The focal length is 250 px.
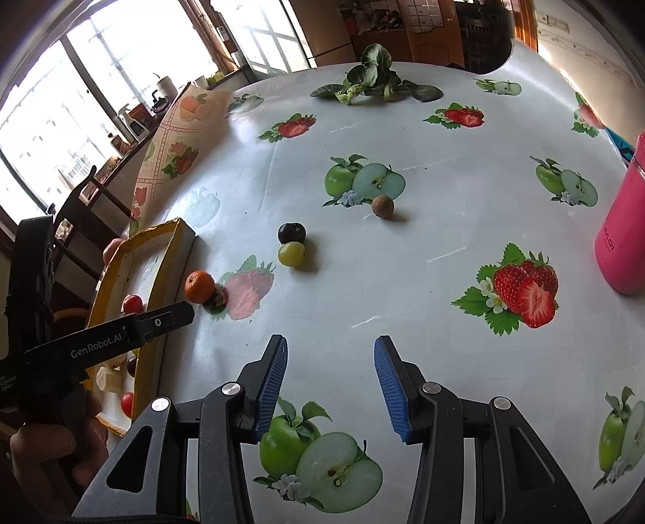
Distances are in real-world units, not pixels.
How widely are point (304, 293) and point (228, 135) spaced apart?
1.204 ft

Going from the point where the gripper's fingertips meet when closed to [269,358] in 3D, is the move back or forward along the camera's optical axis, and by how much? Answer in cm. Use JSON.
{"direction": "back", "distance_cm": 3.4}

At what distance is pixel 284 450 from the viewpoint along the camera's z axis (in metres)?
0.142

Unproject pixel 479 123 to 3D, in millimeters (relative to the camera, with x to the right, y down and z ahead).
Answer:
(205, -210, 244)

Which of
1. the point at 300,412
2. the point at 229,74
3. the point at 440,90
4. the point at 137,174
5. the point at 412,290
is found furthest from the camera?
the point at 229,74

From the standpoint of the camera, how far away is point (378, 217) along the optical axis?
231 mm

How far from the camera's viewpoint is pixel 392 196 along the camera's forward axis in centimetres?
23.8

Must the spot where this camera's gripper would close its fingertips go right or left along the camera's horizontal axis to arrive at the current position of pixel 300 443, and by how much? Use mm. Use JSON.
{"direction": "left", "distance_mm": 21}

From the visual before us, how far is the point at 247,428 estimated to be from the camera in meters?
0.064

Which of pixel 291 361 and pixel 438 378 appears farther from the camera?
pixel 291 361

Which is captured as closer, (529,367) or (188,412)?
(188,412)

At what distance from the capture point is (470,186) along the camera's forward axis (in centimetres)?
21.1

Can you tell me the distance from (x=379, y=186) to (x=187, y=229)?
258 millimetres

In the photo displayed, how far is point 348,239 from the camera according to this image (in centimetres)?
23.1

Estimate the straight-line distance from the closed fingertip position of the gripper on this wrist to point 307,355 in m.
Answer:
0.061

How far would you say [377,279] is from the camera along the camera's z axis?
0.649 feet

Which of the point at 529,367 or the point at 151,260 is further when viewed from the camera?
the point at 151,260

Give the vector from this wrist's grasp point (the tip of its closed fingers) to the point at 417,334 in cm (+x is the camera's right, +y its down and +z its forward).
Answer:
(6.1, 0.3, 3.3)

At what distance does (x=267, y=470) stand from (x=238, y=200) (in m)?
0.314

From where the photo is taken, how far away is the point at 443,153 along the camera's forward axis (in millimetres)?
241

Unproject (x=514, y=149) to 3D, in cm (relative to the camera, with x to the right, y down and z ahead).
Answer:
(22.8, -15.7, 21.0)

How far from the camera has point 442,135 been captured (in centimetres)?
25.4

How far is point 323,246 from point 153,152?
17.66 inches

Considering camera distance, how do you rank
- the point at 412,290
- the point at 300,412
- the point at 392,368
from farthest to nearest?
the point at 412,290 > the point at 300,412 > the point at 392,368

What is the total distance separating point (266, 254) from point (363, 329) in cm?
13.4

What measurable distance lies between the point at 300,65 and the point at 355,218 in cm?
149.2

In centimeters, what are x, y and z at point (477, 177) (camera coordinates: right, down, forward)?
(15.6, -10.4, 21.3)
